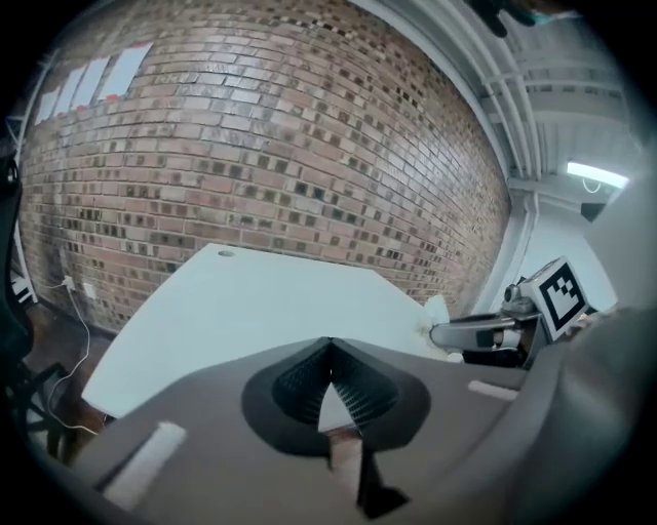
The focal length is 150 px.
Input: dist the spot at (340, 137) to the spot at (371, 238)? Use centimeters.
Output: approx. 49.8 centimeters
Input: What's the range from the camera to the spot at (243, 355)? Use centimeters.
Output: approx. 18.6 centimeters
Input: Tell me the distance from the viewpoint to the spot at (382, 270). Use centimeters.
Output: approx. 89.6 centimeters
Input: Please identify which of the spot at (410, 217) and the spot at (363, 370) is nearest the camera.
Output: the spot at (363, 370)
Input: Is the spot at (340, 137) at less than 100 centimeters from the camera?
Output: yes
